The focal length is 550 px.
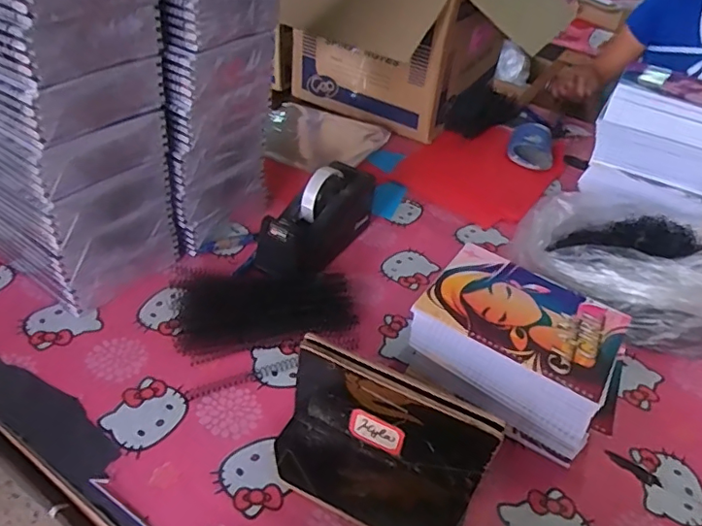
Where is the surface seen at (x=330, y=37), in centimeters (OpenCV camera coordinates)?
(-4.1, -45.9, 111.0)

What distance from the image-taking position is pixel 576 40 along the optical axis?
6.922ft

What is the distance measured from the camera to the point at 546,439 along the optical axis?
1.879ft

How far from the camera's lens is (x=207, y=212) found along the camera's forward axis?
2.526 feet

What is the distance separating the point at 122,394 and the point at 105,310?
14.3 centimetres

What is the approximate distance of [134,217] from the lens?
0.672 m

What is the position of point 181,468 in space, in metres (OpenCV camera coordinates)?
(-0.167, 0.202, 0.539)

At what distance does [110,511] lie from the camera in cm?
50.9

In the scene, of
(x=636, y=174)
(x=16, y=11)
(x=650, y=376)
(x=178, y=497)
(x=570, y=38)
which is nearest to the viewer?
(x=16, y=11)

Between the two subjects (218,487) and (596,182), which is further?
(596,182)

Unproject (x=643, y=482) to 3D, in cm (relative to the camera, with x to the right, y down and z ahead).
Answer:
(30.8, 23.2, 57.3)

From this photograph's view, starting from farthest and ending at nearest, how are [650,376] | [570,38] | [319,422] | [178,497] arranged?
1. [570,38]
2. [650,376]
3. [319,422]
4. [178,497]

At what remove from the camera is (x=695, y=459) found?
604mm

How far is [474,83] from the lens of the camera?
4.266 ft

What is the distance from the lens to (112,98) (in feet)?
1.902

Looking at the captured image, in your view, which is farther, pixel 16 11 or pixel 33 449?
pixel 33 449

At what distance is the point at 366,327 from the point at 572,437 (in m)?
0.275

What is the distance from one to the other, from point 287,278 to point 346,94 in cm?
62.2

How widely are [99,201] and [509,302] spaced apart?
0.470 m

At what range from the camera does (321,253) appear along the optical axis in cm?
75.3

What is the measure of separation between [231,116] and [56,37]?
241 millimetres

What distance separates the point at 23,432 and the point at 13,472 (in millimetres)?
39

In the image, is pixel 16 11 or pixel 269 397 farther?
pixel 269 397
